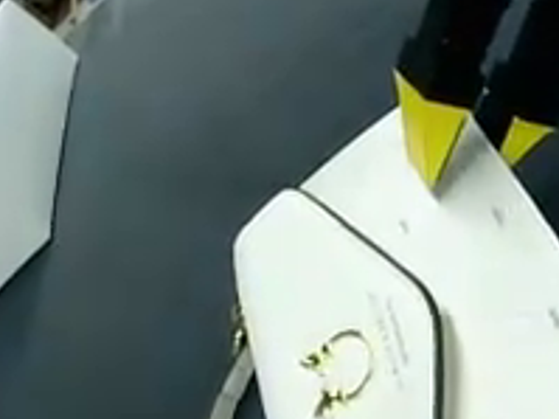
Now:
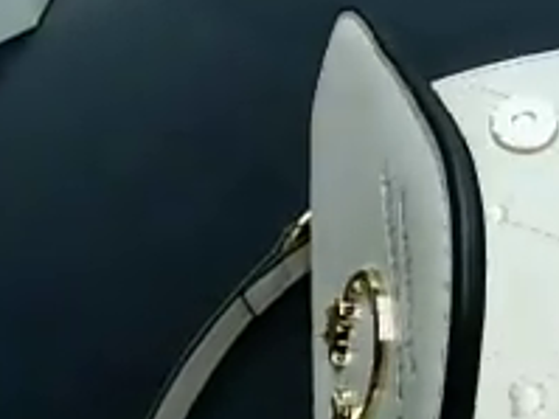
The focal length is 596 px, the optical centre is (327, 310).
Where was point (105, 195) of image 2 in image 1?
[137, 351]
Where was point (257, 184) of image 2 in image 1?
[219, 315]
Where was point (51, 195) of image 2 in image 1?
[105, 361]
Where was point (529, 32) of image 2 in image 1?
[364, 129]
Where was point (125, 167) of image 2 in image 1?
[143, 328]
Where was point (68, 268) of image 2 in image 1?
[128, 405]
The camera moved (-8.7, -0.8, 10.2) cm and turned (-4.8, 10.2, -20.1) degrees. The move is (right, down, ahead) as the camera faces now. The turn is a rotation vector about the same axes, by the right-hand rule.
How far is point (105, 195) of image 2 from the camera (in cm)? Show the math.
In image 1: (137, 351)
Lens distortion: too large to triangulate
Depth by eye ≈ 24.6 cm
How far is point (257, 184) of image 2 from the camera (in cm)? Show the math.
In image 1: (219, 315)
Lens distortion: small
With the camera's turn undone = (219, 315) rotated by (4.8, -10.2, 20.1) degrees = (120, 206)
Shift in x = 120 - 257 = -137 px
Pixels from centre = 120 - 327 = -207 px
Depth = (focal length * move right - pixels from centre * move ahead) / shift = (596 * (-8.7) - (-207) * 10.2) / (-137) = (-5185.2 - (-2111.4)) / (-137) = -3073.8 / (-137) = 22.4 cm
